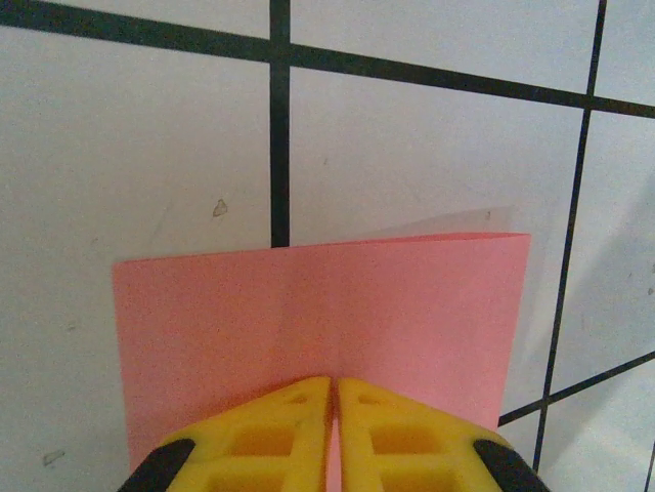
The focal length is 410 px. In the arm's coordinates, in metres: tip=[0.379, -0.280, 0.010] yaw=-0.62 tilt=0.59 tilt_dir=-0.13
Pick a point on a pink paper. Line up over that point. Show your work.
Pink paper: pixel (407, 315)
Where the gripper would land: (330, 395)
Gap right in the picture ≈ 0.020 m
Gap up in the picture ≈ 0.017 m
Picture right, in the arm's axes = (cos(yaw), sin(yaw)) = (cos(-0.62), sin(-0.62)) = (0.814, -0.581)
Picture up, in the arm's axes = (-sin(yaw), cos(yaw)) = (0.581, 0.814)
Move = gap right × picture right + gap up × picture up = 0.020 × (0.814, -0.581) + 0.017 × (0.581, 0.814) = (0.026, 0.002) m
Target = tip + move = (0.379, -0.280) + (0.026, 0.002) = (0.405, -0.278) m
Length of the move = √(0.026² + 0.002²) = 0.026 m
Lined up to begin with (within 0.02 m)? 0.026 ≥ 0.02, so no
